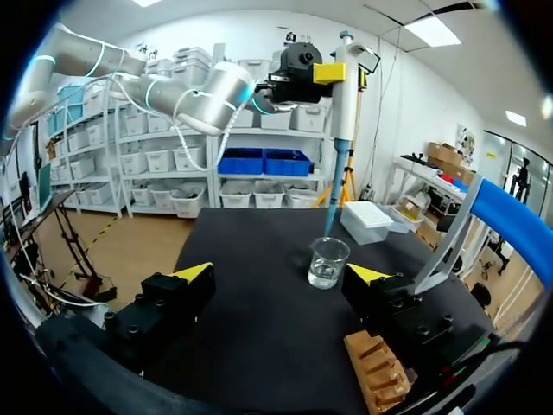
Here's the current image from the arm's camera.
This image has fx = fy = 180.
measured depth of pixel (270,161) = 1.6 m
pixel (368,91) behind pixel (279,303) (depth) = 1.6 m
pixel (184,219) distance from viewpoint = 1.8 m
pixel (190,80) z-depth = 1.2 m
pixel (161,107) camera distance = 0.3 m
pixel (149,142) distance to camera = 1.8 m
